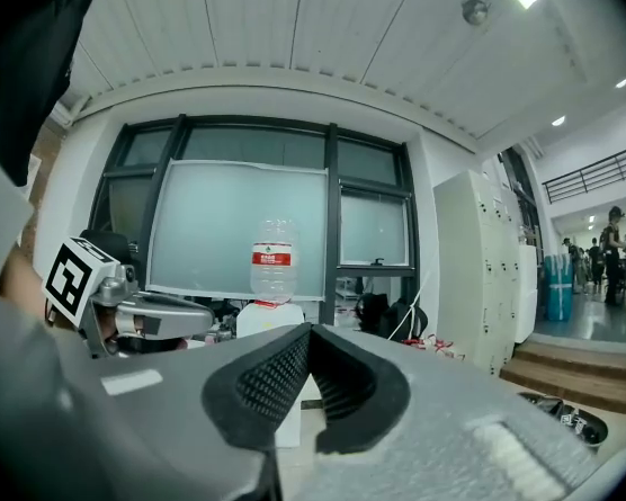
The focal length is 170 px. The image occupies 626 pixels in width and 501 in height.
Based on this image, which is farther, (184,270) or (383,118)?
(383,118)

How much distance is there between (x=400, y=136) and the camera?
161.1 centimetres

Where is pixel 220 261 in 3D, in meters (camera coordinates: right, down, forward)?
(-0.772, 0.098, 1.316)

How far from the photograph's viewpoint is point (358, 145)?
174.3 centimetres

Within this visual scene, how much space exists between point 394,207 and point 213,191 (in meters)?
1.774

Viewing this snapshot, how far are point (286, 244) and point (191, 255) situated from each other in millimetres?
1040

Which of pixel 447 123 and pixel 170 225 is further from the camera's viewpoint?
pixel 447 123

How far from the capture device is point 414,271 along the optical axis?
1.534 meters

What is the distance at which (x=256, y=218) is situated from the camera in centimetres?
140.1

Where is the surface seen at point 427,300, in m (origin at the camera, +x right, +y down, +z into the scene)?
(0.985, 0.435, 1.292)

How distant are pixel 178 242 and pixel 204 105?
1397 millimetres

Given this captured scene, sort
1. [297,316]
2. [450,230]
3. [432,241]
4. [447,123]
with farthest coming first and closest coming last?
[447,123] > [432,241] > [450,230] > [297,316]

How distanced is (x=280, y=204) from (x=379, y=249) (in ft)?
3.317

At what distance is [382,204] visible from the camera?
1629mm

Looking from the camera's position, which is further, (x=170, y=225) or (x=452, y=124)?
(x=452, y=124)

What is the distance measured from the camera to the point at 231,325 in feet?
3.958

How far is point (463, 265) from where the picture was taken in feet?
3.423

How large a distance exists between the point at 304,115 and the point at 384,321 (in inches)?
82.84

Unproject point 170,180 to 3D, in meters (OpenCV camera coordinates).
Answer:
(-1.363, -0.657, 1.272)

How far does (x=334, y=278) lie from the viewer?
54.84 inches

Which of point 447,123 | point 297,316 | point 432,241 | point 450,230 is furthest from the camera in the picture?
point 447,123

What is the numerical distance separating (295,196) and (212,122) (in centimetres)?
128.1

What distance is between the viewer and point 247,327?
671mm
